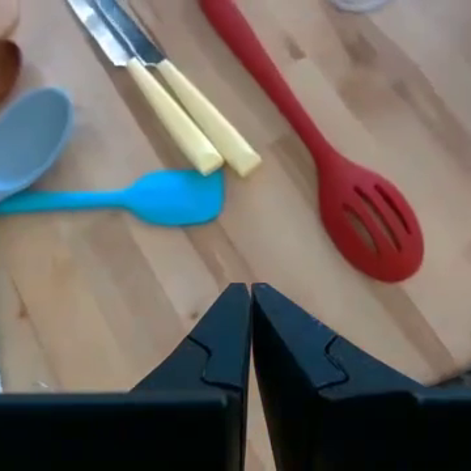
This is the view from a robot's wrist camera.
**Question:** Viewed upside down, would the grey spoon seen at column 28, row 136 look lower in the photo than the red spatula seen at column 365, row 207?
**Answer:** yes

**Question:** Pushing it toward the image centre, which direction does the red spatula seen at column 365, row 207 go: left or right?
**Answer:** left

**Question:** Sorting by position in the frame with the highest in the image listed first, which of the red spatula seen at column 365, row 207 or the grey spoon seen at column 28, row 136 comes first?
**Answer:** the grey spoon

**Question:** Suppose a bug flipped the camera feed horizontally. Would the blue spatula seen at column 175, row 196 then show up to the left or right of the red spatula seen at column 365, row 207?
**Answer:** right

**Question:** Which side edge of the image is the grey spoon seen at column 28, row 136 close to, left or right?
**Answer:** left

